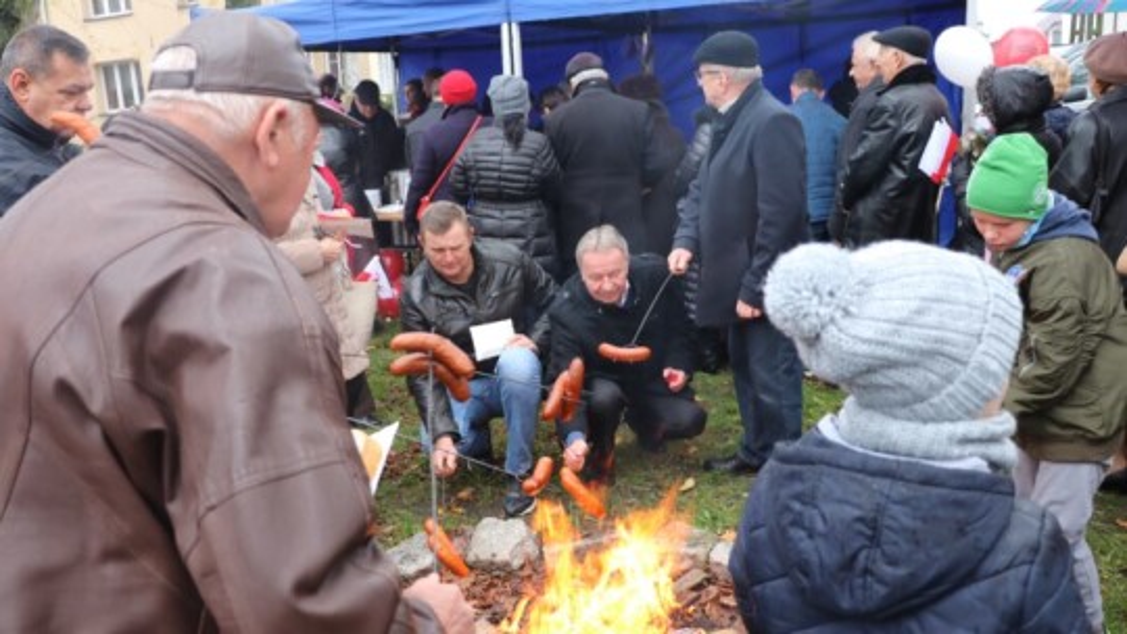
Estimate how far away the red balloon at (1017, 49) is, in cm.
637.1
